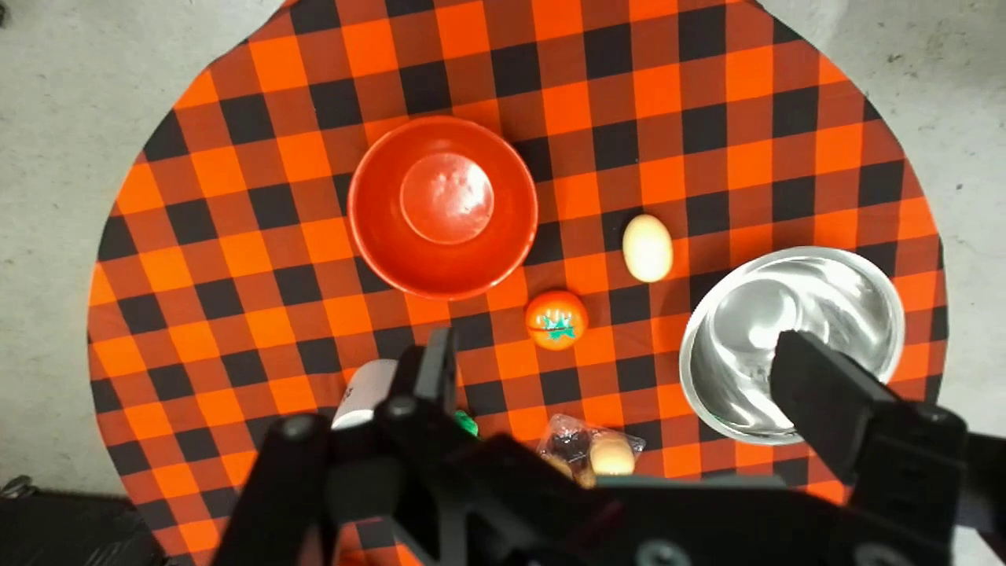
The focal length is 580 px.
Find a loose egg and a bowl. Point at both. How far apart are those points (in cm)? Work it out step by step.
Loose egg: pixel (647, 248), depth ≈ 51.9 cm
Bowl: pixel (444, 207), depth ≈ 54.7 cm
Difference in the image plane ≈ 19.0 cm
Depth difference = 54.7 - 51.9 = 2.8 cm
Straight-line distance = √(difference in the image plane² + depth difference²) = √(19.0² + 2.8²) = 19.2 cm
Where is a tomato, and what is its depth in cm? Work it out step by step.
Position in the image: (556, 320)
Opposite edges: (529, 333), (584, 305)
Size in the image = √((584 - 529)² + (333 - 305)²) = 62 px
True size ≈ 5.9 cm
Depth = focal length × true size / size in the image = 580 × 5.9 / 62 = 55.2 cm
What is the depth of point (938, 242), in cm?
56.0
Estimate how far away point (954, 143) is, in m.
1.238
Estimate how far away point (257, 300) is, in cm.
58.3
